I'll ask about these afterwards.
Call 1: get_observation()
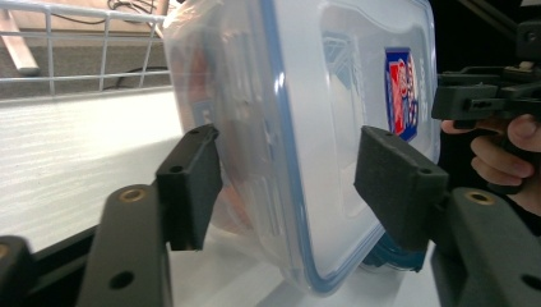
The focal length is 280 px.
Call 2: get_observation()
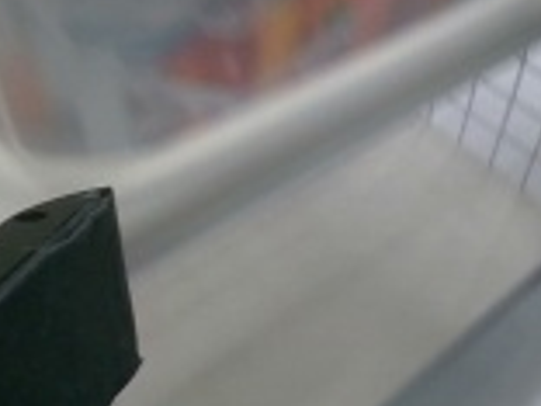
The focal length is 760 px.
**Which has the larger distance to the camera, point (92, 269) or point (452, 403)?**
point (452, 403)

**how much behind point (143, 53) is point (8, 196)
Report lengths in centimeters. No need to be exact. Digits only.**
3

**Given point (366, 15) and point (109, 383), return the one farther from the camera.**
point (366, 15)

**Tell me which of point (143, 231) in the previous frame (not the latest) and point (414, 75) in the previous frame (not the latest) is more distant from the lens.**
point (414, 75) in the previous frame (not the latest)

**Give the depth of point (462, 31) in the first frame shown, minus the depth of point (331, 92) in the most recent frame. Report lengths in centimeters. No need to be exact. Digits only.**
80

